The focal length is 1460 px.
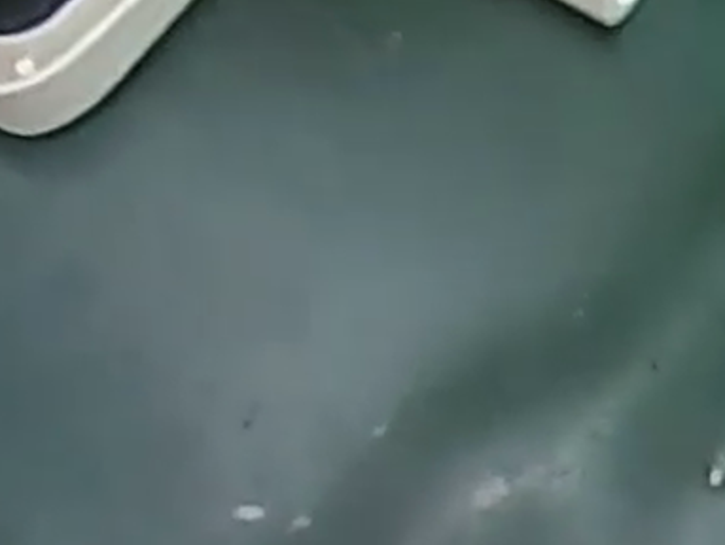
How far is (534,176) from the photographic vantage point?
0.41 m

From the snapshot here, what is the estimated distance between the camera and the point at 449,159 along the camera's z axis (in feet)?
1.36

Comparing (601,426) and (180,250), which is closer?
(601,426)

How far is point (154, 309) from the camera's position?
40.7cm

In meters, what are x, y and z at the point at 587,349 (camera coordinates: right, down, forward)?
(0.059, 0.020, 0.383)

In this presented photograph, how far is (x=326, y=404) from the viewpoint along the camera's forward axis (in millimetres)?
387

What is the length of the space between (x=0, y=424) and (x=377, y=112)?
0.436ft

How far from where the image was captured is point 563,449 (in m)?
0.37

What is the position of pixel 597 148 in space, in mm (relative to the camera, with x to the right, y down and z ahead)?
(66, -35, 409)

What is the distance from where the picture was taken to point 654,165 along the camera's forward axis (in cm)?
40.4

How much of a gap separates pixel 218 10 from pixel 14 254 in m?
0.10

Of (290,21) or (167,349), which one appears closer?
(167,349)

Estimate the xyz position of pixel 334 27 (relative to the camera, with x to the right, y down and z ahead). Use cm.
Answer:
(-0.9, -7.4, 44.1)

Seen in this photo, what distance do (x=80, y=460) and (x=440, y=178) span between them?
0.400 ft

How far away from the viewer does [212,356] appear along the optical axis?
1.301 ft

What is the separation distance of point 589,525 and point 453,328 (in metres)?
0.06

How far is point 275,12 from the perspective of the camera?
44.5cm

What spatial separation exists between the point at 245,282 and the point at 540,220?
3.24 inches

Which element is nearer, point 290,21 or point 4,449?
point 4,449

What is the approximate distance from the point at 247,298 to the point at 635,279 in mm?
105

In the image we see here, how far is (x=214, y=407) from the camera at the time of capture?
0.39 metres
